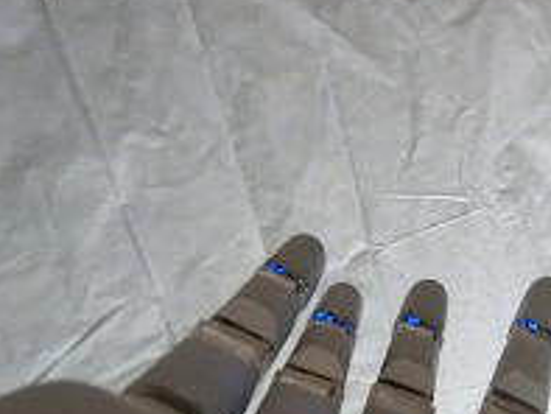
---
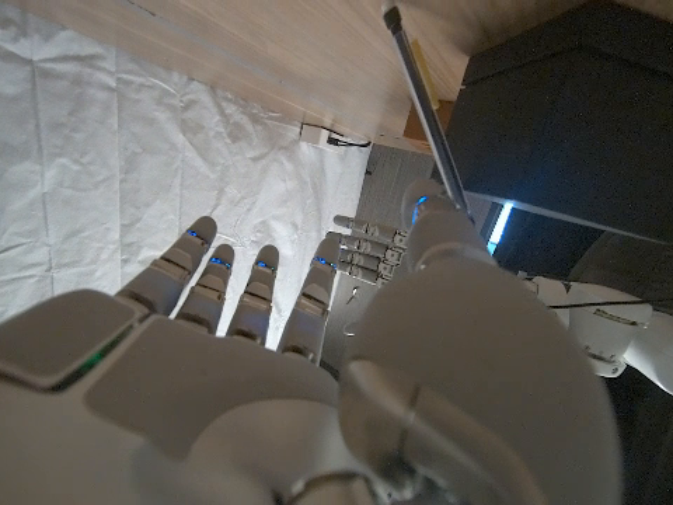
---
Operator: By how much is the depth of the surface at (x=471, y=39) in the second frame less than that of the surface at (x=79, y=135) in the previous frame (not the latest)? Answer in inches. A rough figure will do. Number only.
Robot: 15
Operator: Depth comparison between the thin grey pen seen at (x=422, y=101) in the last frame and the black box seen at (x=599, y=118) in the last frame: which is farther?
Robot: thin grey pen
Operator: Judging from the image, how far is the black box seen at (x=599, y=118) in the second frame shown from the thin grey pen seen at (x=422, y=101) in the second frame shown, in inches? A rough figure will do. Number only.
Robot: 3
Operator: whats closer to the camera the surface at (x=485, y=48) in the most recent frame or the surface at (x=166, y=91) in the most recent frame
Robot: surface at (x=485, y=48) in the most recent frame
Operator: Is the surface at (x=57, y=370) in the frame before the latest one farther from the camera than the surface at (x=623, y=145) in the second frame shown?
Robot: Yes
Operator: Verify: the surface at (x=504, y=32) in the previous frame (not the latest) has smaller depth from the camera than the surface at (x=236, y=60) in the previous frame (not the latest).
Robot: No
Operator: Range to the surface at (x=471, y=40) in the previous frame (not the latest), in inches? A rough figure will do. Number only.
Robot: 30
